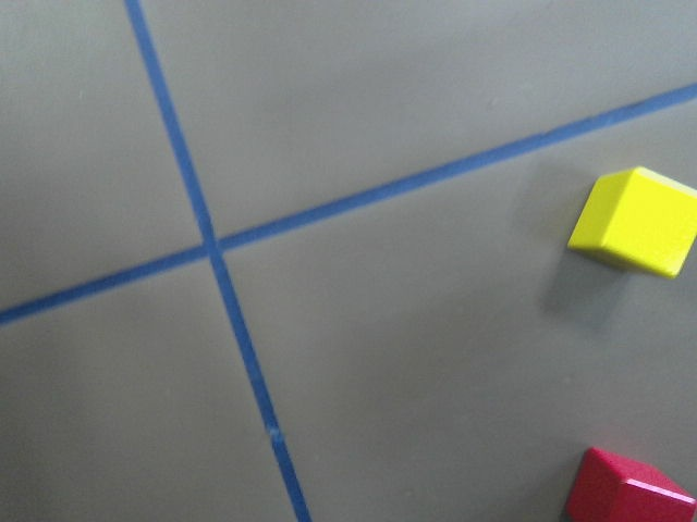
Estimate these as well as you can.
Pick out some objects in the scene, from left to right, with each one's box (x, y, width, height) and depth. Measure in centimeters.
1. red cube: [566, 448, 131, 74]; 32.2 cm
2. yellow cube: [568, 166, 129, 112]; 30.4 cm

